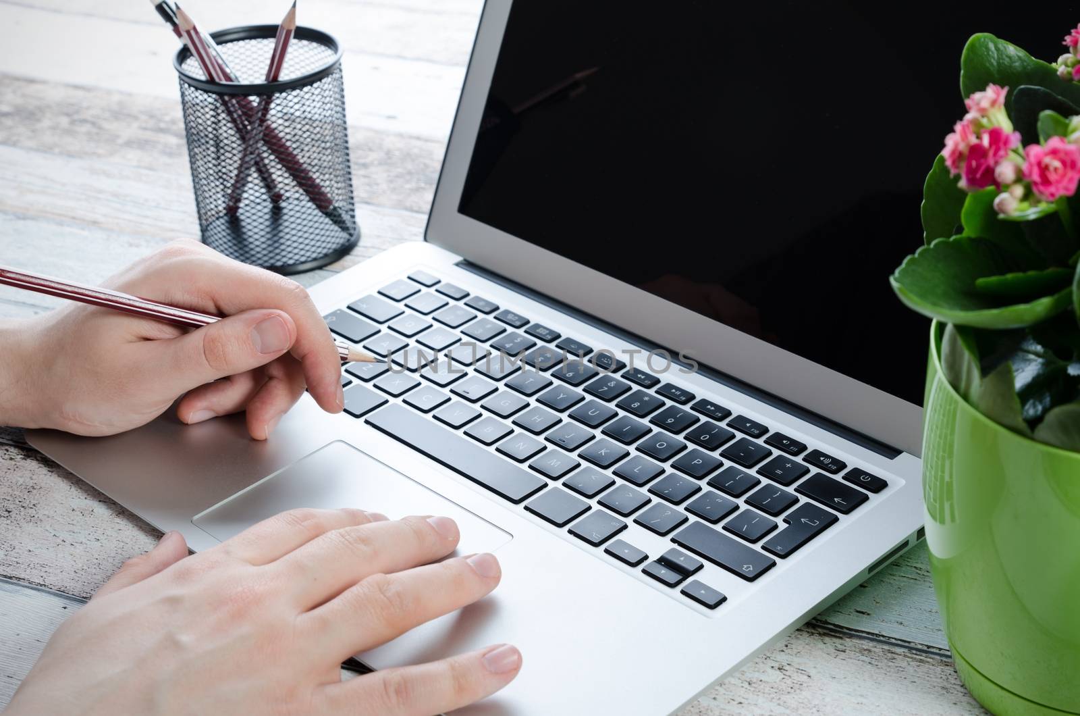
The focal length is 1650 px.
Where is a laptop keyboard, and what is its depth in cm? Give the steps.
Location: (588, 436)
Endpoints: (329, 323), (817, 535)
Span in the image = √((817 − 329)² + (535 − 323)²) = 532 px
Actual span ≈ 22.3 cm
Distance = focal length × actual span ÷ span in the image = 1650 × 22.3 ÷ 532 = 69.2 cm
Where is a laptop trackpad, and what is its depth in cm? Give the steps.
Location: (345, 489)
Endpoints: (196, 515), (511, 536)
Span in the image = √((511 − 196)² + (536 − 515)²) = 316 px
Actual span ≈ 12.9 cm
Distance = focal length × actual span ÷ span in the image = 1650 × 12.9 ÷ 316 = 67.4 cm
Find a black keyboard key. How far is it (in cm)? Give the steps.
Location: (457, 452)
Endpoints: (372, 413), (534, 491)
Span in the image = √((534 − 372)² + (491 − 413)²) = 180 px
Actual span ≈ 7.5 cm
Distance = focal length × actual span ÷ span in the image = 1650 × 7.5 ÷ 180 = 68.8 cm
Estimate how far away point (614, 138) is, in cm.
76.9
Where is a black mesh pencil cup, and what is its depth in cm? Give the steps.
Location: (271, 150)
Endpoints: (252, 27), (291, 271)
Span in the image = √((291 − 252)² + (271 − 27)²) = 247 px
Actual span ≈ 12.9 cm
Distance = focal length × actual span ÷ span in the image = 1650 × 12.9 ÷ 247 = 86.2 cm
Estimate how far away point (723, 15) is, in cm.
72.6
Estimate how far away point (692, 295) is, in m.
0.746
